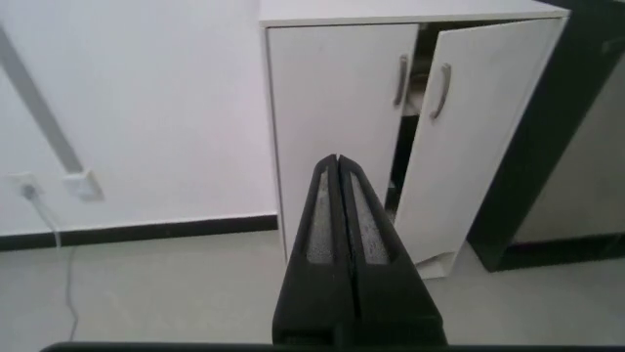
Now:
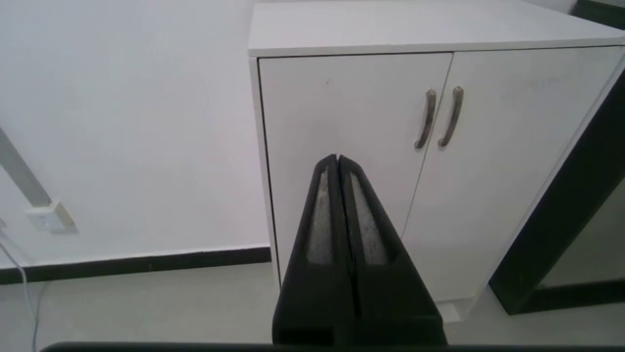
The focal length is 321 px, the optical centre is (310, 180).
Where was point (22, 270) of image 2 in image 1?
[57, 234]
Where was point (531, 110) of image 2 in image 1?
[487, 73]
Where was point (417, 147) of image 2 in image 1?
[395, 103]
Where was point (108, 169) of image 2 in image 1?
[135, 140]
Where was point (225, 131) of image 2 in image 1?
[236, 105]
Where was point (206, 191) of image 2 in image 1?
[219, 160]
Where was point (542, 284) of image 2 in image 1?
[515, 239]
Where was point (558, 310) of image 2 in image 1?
[534, 269]
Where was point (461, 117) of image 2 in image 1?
[430, 79]
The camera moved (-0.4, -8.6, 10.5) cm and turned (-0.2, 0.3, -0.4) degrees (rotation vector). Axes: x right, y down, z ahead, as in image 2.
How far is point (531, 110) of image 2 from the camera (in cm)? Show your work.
Match in image 1: (487, 73)
Lens distortion: small
Corrected for the turn = (487, 73) rotated by (0.2, -0.3, 0.4) degrees = (486, 73)
Disparity in x = 486 − 531 = -45 px
Pixels from centre = 486 − 310 = 176 px
Depth = (focal length × move right − pixels from centre × move ahead) / disparity = (321 × (-0.4) − 176 × 10.5) / (-45) = (-128.4 − 1848) / (-45) = -1976.4 / (-45) = 43.9 cm
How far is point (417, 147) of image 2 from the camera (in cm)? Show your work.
Match in image 1: (395, 103)
Lens distortion: small
Corrected for the turn = (395, 103) rotated by (0.2, -0.3, 0.4) degrees = (394, 103)
Disparity in y = 103 − 147 = -44 px
Pixels from centre = 103 − 180 = -77 px
Depth = (focal length × move down − pixels from centre × move ahead) / disparity = (321 × (-8.6) − (-77) × 10.5) / (-44) = (-2760.6 − (-808.5)) / (-44) = -1952.1 / (-44) = 44.4 cm
